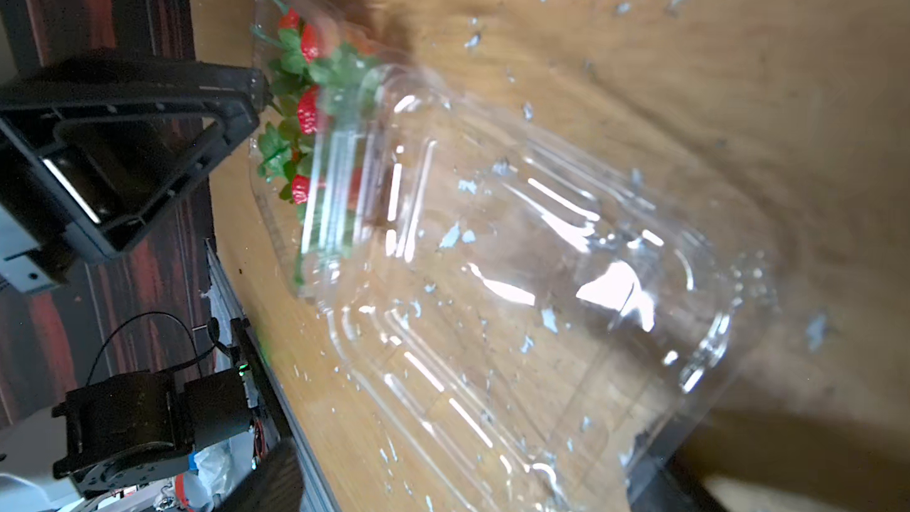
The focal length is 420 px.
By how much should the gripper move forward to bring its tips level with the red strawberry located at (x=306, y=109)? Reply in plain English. In the gripper's forward direction, the gap from the tips to the red strawberry located at (x=306, y=109) measures 103 millimetres.
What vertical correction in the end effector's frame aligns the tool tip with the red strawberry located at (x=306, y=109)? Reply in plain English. The up/down move of the end effector in its own frame that lines it up with the red strawberry located at (x=306, y=109) is 51 millimetres up.
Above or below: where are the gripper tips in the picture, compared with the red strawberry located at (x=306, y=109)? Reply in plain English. In the picture, the gripper tips are below the red strawberry located at (x=306, y=109).
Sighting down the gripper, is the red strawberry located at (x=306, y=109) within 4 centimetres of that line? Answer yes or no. no
